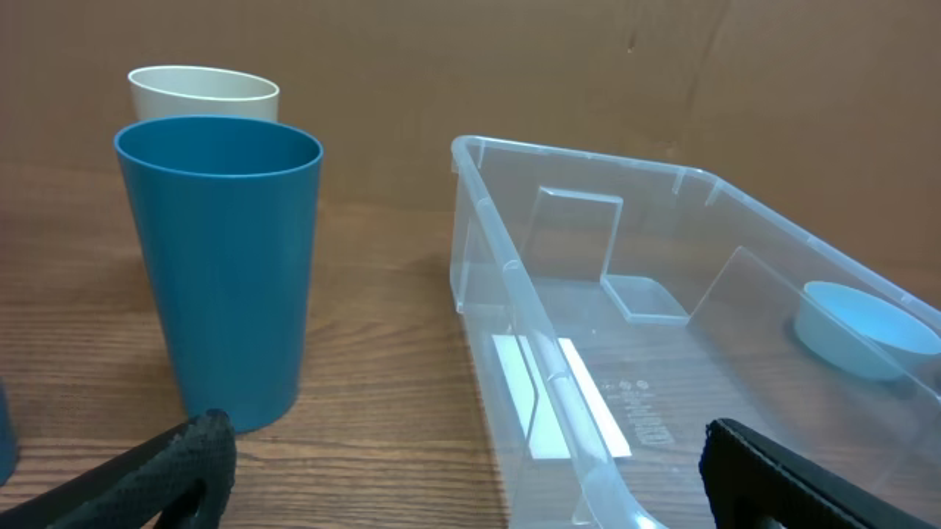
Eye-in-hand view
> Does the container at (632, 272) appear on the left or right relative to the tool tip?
right
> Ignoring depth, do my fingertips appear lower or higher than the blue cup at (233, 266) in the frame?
lower
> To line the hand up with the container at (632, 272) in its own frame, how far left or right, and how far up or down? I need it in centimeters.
16.9cm right and 15.7cm down
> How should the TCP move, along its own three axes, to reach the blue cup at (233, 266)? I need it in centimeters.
11.0cm left, 2.4cm down and 12.5cm forward
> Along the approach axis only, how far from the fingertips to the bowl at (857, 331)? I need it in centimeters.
approximately 19.4cm
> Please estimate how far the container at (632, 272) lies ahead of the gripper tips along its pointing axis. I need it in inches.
approximately 15.0in
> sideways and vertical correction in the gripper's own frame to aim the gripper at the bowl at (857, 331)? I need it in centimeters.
25.7cm right and 10.6cm down
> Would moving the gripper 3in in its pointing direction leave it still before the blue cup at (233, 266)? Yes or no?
yes
